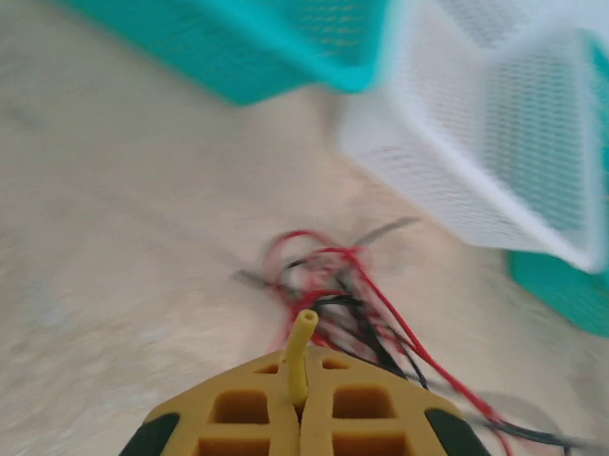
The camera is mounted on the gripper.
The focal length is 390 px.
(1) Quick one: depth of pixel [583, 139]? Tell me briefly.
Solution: Approximately 0.382 m.
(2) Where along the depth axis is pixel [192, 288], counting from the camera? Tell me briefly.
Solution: Maybe 0.230 m.
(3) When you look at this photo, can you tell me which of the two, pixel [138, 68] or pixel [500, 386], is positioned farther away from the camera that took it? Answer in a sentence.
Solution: The farther one is pixel [500, 386].
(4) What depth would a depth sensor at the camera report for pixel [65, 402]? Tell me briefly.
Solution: 0.181 m, roughly.
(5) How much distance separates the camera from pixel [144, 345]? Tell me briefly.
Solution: 0.207 m, roughly.
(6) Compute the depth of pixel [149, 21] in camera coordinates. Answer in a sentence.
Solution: It's about 0.199 m away.
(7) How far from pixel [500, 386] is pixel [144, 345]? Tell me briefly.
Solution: 0.343 m
